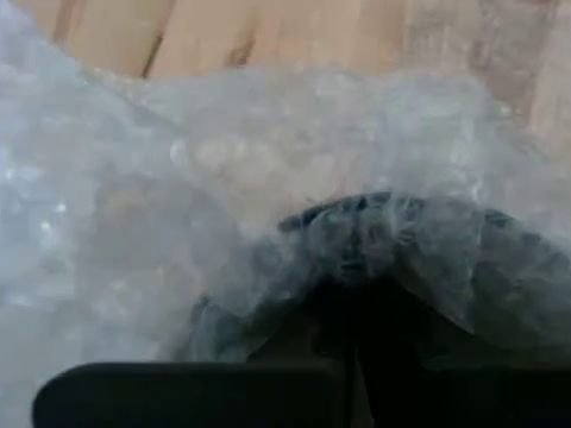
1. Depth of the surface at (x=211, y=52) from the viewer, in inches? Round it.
Roughly 7 inches.
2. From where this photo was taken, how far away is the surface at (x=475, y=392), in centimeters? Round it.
It's roughly 4 centimeters from the lens.
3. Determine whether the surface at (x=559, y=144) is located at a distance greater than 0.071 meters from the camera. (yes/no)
yes
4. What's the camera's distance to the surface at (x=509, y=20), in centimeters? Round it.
Its depth is about 16 centimeters.
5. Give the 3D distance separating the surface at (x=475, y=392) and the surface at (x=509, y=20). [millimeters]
Straight line: 172 millimeters.
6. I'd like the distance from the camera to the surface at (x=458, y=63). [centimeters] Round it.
About 16 centimeters.
